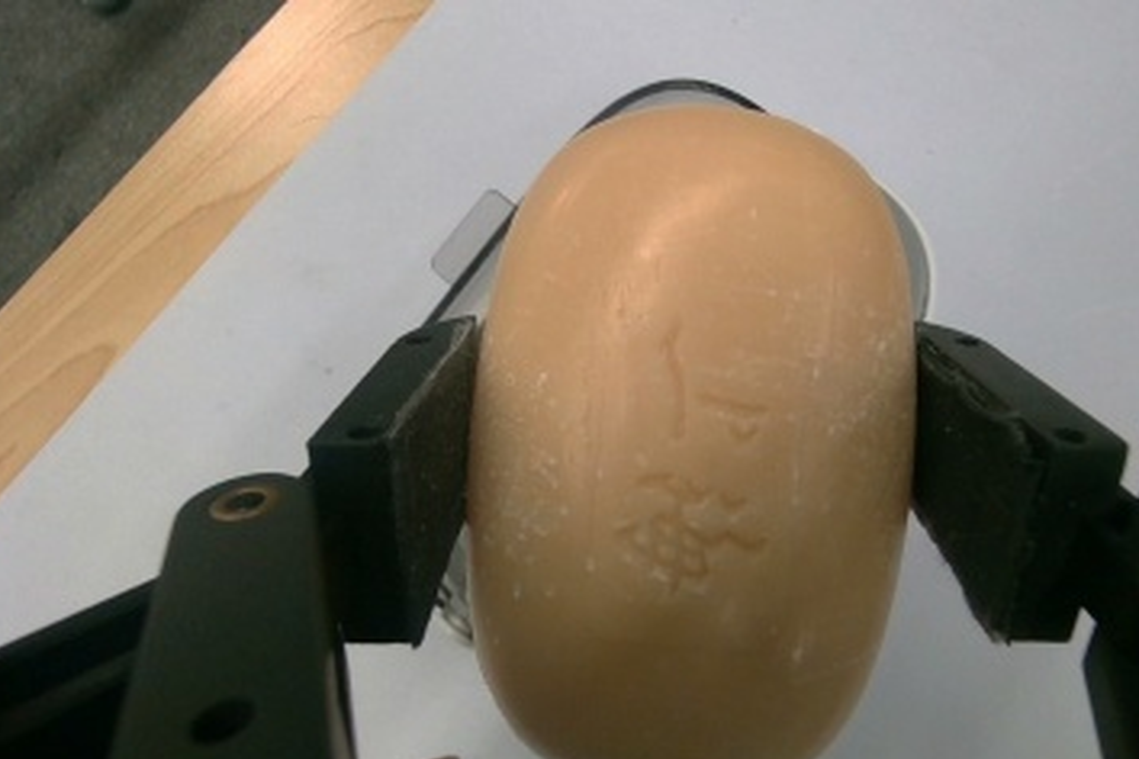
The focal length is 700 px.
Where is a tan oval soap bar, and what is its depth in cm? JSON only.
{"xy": [693, 429], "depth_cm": 7.7}
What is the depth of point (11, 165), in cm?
95.9
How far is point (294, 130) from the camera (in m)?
0.239
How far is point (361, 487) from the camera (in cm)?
7.3
